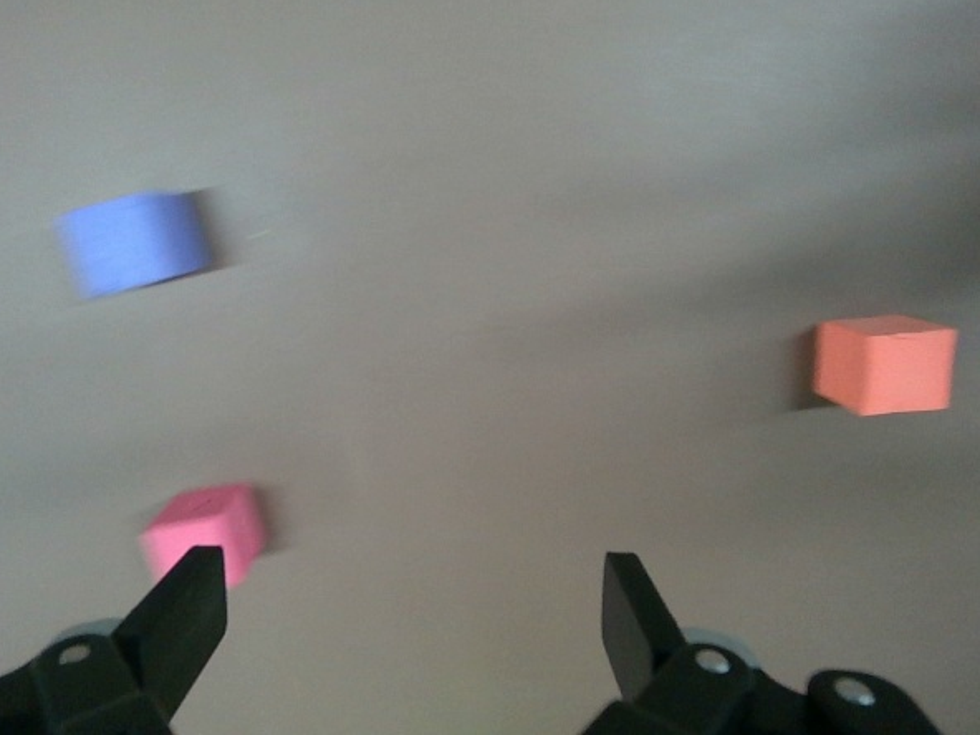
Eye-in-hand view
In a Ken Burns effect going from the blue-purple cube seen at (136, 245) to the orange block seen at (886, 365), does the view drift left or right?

right

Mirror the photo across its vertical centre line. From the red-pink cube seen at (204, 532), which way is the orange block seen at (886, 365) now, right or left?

left

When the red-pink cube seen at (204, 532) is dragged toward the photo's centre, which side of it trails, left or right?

left

